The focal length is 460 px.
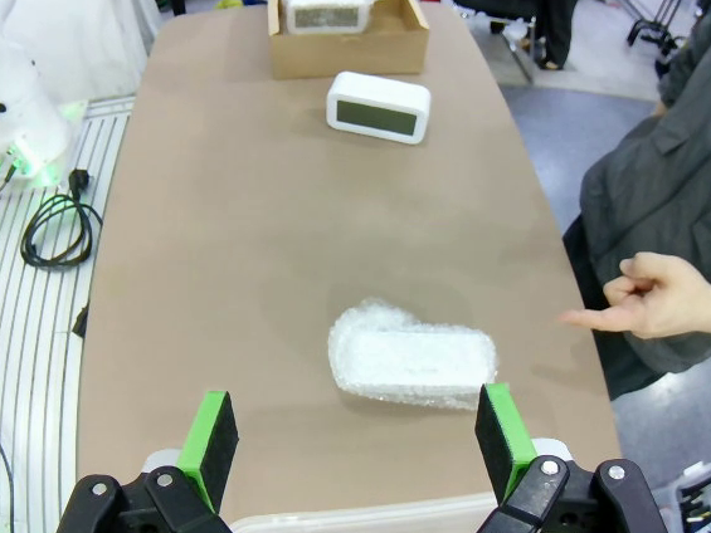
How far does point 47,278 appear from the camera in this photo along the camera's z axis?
640 millimetres

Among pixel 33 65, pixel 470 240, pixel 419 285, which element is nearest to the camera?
pixel 419 285

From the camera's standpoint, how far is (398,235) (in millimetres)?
550

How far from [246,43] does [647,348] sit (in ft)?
2.671

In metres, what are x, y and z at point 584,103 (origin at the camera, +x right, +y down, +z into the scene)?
(1.236, -0.877, 2.149)

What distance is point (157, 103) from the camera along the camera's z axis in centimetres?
64.8

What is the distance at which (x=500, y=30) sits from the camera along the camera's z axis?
2399 millimetres

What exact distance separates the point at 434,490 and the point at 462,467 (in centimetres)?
3.8

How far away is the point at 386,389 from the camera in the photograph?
388 millimetres

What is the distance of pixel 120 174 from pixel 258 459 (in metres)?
0.430

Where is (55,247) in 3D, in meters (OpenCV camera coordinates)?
(-0.512, -0.034, 0.667)

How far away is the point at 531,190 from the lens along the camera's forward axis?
23.55 inches

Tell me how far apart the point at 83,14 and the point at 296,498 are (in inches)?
74.98

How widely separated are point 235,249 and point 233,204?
6.7 centimetres

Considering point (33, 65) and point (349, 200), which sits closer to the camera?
point (349, 200)

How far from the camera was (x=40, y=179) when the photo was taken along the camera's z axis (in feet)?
2.355

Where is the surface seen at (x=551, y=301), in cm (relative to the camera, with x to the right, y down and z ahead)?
(23.7, 4.2, 51.8)

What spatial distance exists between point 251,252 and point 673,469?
165.0cm

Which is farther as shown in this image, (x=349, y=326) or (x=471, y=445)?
(x=471, y=445)

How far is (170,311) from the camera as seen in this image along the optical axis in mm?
487

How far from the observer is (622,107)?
86.20 inches

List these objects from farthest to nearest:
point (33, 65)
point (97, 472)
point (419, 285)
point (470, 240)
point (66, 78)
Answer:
point (66, 78) > point (33, 65) > point (470, 240) > point (419, 285) > point (97, 472)

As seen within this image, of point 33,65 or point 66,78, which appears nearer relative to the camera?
point 33,65
